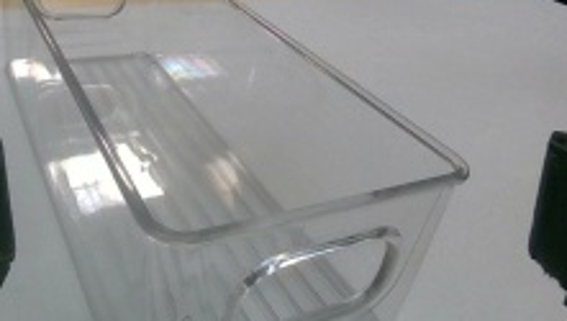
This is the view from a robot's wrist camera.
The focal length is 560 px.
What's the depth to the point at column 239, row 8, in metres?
Roughly 0.257 m from the viewpoint.
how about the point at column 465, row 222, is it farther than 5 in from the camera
yes
